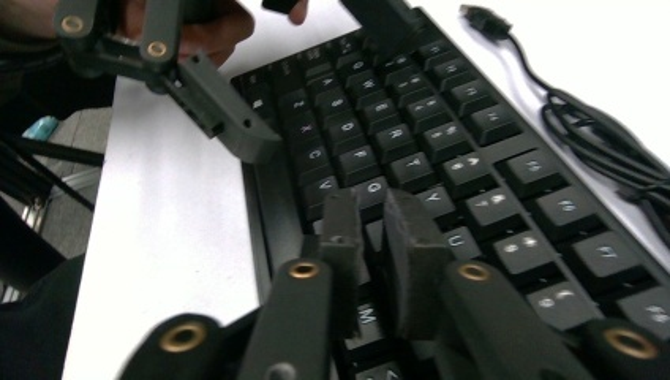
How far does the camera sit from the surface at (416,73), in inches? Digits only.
6.8
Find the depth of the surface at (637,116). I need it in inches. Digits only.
6.2
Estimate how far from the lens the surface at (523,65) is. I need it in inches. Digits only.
7.0
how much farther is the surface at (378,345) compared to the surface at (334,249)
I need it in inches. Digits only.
1.4
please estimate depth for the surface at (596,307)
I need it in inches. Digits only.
4.0
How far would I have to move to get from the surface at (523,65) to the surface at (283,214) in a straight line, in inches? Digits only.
5.7
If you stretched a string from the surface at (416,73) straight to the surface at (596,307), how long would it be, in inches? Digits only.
4.9
